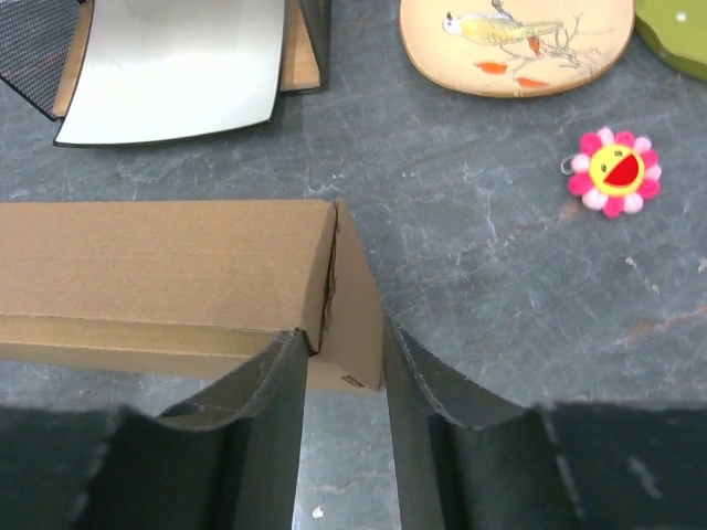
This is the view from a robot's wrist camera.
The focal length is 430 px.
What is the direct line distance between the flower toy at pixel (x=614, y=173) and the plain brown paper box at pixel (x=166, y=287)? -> approximately 31.8 cm
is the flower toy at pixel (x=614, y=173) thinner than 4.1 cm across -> no
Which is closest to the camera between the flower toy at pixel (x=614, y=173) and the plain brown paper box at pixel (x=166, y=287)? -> the plain brown paper box
